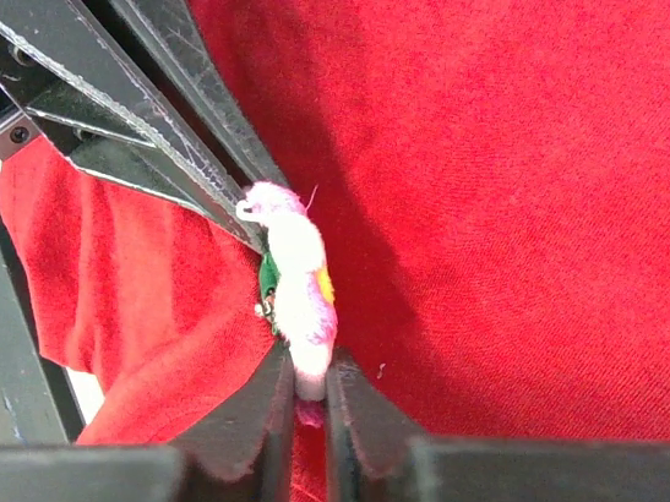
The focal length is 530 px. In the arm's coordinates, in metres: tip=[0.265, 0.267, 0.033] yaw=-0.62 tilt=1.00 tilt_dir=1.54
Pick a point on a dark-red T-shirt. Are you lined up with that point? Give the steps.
Dark-red T-shirt: pixel (564, 184)
Going straight down, the gripper lands at: (351, 347)
Gap right in the image ≈ 0.061 m
Gap up in the image ≈ 0.046 m
Image right, in the arm's axes = (cos(yaw), sin(yaw)) = (cos(-0.62), sin(-0.62)) = (0.814, -0.581)
Image up, in the arm's axes = (-sin(yaw), cos(yaw)) = (0.581, 0.814)
Move = gap right × image right + gap up × image up = 0.061 × (0.814, -0.581) + 0.046 × (0.581, 0.814) = (0.076, 0.002) m
New position = tip + move = (0.265, 0.267) + (0.076, 0.002) = (0.341, 0.269) m
Distance to move = √(0.076² + 0.002²) = 0.076 m
Lined up (within 0.02 m)? 0.076 ≥ 0.02, so no
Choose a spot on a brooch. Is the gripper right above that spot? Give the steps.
Brooch: pixel (304, 282)
Going straight down, the gripper lands at: (351, 347)
Gap right in the image ≈ 0.014 m, after correcting for the viewing angle (in raw pixels, the point is left of the landing spot)
Gap up in the image ≈ 0.023 m
Image right, in the arm's axes = (cos(yaw), sin(yaw)) = (cos(-0.62), sin(-0.62)) = (0.814, -0.581)
Image up, in the arm's axes = (-sin(yaw), cos(yaw)) = (0.581, 0.814)
Move = gap right × image right + gap up × image up = 0.014 × (0.814, -0.581) + 0.023 × (0.581, 0.814) = (0.025, 0.011) m
New position = tip + move = (0.265, 0.267) + (0.025, 0.011) = (0.290, 0.278) m
Distance to move = √(0.025² + 0.011²) = 0.027 m
Lined up (within 0.02 m)? 0.027 ≥ 0.02, so no
